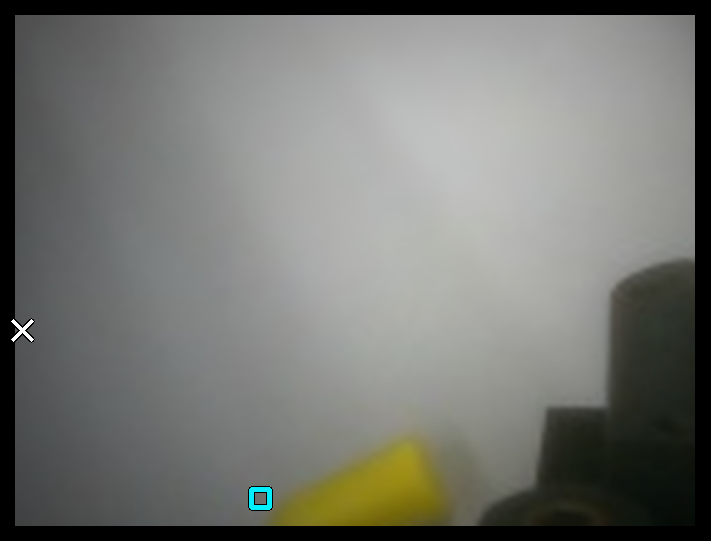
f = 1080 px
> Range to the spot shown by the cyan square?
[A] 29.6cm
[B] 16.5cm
B
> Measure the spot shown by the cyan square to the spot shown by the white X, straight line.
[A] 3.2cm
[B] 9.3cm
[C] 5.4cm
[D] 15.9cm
C
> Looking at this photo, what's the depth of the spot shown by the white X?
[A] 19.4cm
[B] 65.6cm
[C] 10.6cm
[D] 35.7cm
A
